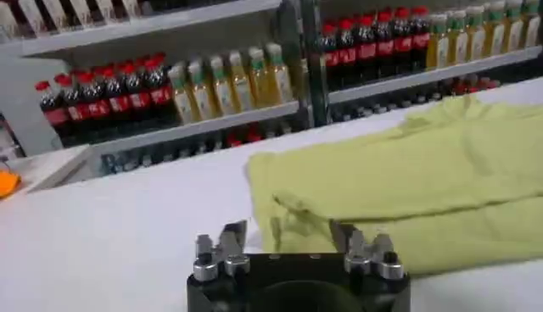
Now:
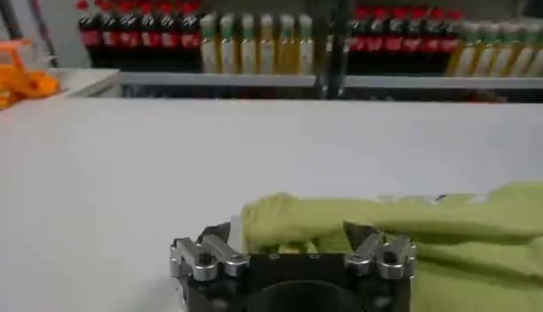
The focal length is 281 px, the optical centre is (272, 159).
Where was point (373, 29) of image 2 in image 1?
[345, 41]
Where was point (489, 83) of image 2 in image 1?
[473, 67]
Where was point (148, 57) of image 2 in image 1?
[120, 122]
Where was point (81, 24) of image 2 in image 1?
[43, 105]
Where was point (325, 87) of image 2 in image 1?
[310, 108]
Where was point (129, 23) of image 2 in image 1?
[94, 92]
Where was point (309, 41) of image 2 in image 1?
[283, 67]
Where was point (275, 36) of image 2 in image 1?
[247, 71]
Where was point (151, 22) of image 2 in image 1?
[117, 86]
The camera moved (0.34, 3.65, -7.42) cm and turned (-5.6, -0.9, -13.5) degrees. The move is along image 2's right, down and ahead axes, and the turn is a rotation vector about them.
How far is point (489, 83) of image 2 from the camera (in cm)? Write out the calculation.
In image 1: (473, 67)
Lens distortion: small
With the camera's turn undone = (473, 67) rotated by (5.6, 0.9, 13.5) degrees = (506, 87)
Disparity in x = 506 - 489 = 17 px
Pixels from centre = 506 - 272 = 234 px
Depth = (focal length * move right - pixels from centre * move ahead) / disparity = (281 * 0.34 - 234 * (-7.42)) / 17 = (95.54 - (-1736.28)) / 17 = 1831.82 / 17 = 107.8 cm
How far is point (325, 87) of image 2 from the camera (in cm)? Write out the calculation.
In image 1: (310, 108)
Lens distortion: small
With the camera's turn undone = (310, 108) rotated by (5.6, 0.9, 13.5) degrees = (330, 90)
Disparity in x = 330 - 325 = 5 px, too small to triangulate
Depth: about 99.9 cm
